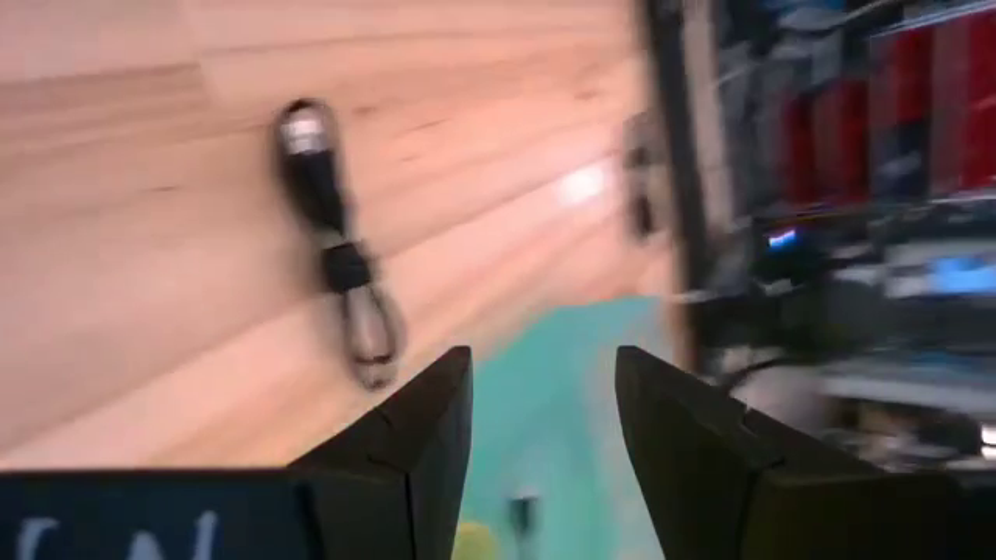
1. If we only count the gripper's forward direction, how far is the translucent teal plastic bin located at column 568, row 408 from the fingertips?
21.0 cm.
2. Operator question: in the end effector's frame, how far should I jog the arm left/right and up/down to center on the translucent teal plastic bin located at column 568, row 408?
Right: 3.6 cm, down: 14.9 cm.
